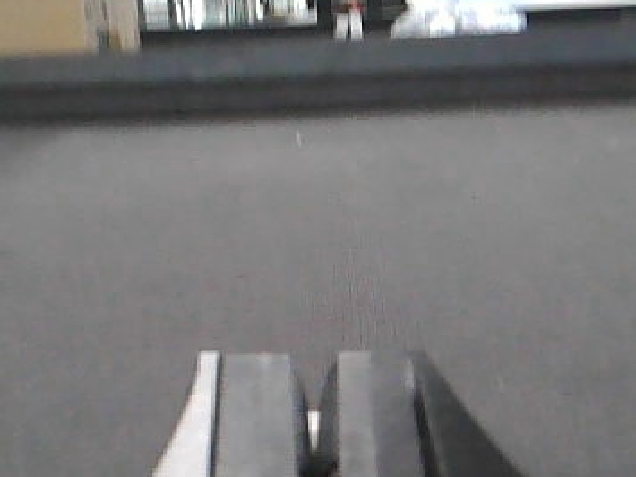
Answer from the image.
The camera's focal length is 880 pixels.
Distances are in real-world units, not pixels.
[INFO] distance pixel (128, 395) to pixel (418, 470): 384 mm
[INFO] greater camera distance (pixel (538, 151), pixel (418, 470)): pixel (538, 151)
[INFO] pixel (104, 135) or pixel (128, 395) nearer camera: pixel (128, 395)
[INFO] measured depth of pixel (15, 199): 760 mm
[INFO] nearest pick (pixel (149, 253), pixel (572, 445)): pixel (572, 445)
